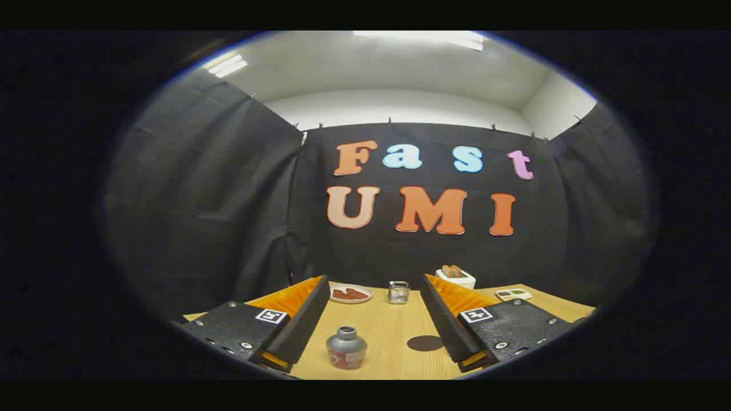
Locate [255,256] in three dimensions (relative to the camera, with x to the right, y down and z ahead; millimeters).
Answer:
(-738, 320, 1013)

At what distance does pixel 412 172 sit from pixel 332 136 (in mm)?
702

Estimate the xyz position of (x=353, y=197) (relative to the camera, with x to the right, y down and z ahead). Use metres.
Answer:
(-0.108, -0.112, 1.181)

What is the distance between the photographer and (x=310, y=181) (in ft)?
4.233

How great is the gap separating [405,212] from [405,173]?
27.8 cm

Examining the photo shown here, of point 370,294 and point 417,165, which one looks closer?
point 370,294

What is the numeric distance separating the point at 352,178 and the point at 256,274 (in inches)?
37.59

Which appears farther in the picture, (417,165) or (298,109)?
(298,109)

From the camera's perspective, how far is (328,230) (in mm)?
1201

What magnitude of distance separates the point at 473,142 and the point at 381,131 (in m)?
0.643

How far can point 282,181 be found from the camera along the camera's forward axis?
4.131ft

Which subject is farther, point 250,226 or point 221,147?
point 250,226

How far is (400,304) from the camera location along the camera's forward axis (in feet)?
2.360

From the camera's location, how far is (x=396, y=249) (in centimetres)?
105.5

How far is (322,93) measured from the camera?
1.728m

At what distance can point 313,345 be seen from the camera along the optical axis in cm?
35.8

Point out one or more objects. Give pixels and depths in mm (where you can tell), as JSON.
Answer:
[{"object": "small white plate", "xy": [351, 294], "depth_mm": 806}, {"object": "black cloth wall", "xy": [228, 217], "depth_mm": 868}, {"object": "wooden table", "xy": [382, 331], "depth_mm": 477}, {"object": "bottle", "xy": [346, 347]}, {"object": "flat white tray", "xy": [513, 295], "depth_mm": 656}, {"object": "white box", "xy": [464, 282]}]

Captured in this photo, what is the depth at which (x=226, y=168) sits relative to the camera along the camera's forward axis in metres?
0.837
